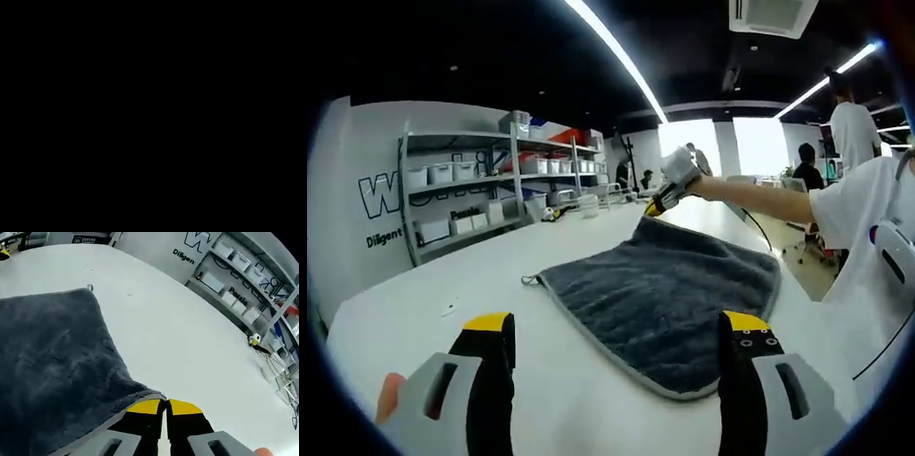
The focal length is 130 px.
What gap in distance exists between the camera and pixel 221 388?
286 millimetres

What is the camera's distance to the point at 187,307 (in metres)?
0.556

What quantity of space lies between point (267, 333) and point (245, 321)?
1.373 ft

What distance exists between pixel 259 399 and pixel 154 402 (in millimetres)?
487

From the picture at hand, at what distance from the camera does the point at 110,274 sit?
443 millimetres

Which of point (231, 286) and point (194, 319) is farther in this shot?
point (231, 286)

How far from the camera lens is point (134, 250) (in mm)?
2192

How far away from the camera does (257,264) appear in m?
1.495

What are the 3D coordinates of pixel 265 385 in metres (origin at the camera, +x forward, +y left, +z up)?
(0.430, -0.544, -0.208)

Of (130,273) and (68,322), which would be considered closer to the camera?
(68,322)

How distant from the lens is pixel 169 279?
764 millimetres

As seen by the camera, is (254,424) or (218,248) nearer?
(254,424)

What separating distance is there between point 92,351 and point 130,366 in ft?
0.233

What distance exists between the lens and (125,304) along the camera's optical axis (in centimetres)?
34.8

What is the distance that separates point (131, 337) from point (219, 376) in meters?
0.248

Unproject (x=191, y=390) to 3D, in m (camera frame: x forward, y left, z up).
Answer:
(0.245, -0.082, -0.094)

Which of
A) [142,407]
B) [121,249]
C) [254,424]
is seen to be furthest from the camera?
[121,249]

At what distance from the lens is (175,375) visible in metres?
0.256

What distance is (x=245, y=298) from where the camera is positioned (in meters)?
1.938

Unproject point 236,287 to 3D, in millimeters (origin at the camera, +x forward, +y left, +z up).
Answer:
(1928, -1606, 1058)

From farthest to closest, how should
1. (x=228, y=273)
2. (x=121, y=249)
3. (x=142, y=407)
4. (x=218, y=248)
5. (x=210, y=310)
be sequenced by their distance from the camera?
(x=121, y=249) > (x=228, y=273) > (x=218, y=248) > (x=210, y=310) > (x=142, y=407)

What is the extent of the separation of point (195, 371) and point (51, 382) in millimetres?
278

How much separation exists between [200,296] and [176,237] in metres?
1.272
